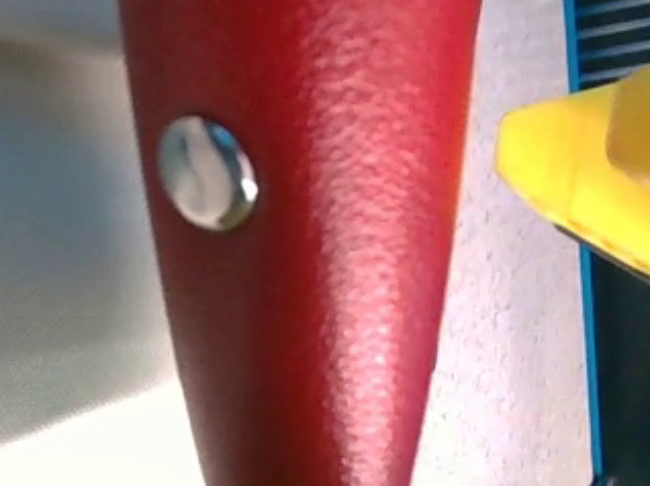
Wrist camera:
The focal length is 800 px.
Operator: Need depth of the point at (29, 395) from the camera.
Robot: About 8.1 inches
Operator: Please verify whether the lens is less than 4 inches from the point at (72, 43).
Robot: No
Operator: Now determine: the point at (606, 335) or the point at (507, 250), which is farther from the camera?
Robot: The point at (606, 335)
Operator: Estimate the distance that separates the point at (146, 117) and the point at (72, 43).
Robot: About 7.6 inches
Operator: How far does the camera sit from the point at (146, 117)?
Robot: About 2.0 inches
